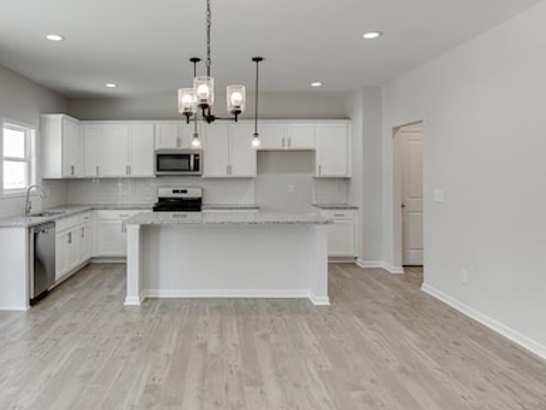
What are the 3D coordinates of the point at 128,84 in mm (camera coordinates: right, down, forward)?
(-2058, -1715, 5698)

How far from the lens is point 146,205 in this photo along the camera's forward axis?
667cm

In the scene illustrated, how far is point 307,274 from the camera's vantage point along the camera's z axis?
492cm

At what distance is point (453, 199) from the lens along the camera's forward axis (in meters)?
4.76

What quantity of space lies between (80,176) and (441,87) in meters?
5.06

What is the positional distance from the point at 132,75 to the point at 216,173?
2084mm

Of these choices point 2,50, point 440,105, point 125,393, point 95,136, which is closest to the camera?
point 125,393

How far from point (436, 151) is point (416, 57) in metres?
1.06

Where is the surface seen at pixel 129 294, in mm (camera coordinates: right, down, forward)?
(-1539, 951, 4432)

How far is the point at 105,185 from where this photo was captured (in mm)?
6726

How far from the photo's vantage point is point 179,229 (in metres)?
4.68

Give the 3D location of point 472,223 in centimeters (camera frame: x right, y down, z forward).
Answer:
(186, 16, 444)

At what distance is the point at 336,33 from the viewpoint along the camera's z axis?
13.0 feet

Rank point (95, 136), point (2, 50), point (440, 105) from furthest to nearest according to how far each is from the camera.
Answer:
point (95, 136)
point (440, 105)
point (2, 50)

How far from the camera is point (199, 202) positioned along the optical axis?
22.1 ft

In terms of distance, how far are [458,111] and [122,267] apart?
4750 mm

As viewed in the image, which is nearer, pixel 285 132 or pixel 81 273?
pixel 81 273

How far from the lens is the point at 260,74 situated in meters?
5.46

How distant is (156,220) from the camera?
4.29m

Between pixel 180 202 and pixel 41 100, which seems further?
pixel 180 202

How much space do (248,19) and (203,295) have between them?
9.65 feet

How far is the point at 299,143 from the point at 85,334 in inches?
172

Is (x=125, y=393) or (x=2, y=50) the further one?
(x=2, y=50)
